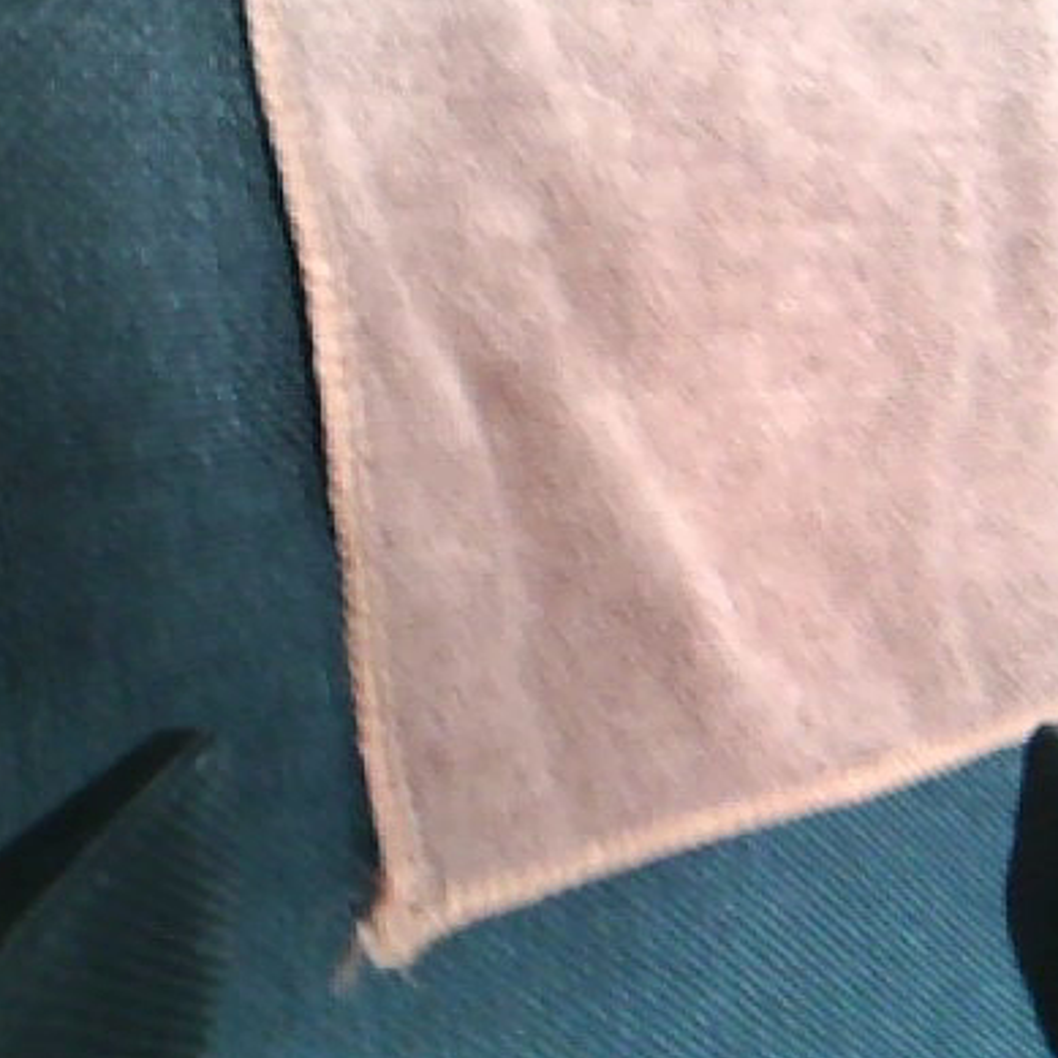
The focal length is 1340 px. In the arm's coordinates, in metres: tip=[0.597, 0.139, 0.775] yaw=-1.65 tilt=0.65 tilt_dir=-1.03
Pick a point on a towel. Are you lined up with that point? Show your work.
Towel: at (849, 341)
Going straight down, the gripper lands at: (395, 726)
Gap right in the image ≈ 0.079 m
Gap up in the image ≈ 0.053 m
Image right, in the arm's axes = (cos(yaw), sin(yaw)) = (cos(-1.65), sin(-1.65)) = (-0.079, -0.997)
Image up, in the arm's axes = (-sin(yaw), cos(yaw)) = (0.997, -0.079)
Move = gap right × image right + gap up × image up = 0.079 × (-0.079, -0.997) + 0.053 × (0.997, -0.079) = (0.047, -0.083) m
Goal = tip + move = (0.597, 0.139) + (0.047, -0.083) = (0.644, 0.056) m
Length of the move = √(0.047² + (-0.083)²) = 0.095 m
Lined up (within 0.02 m)? 0.095 ≥ 0.02, so no
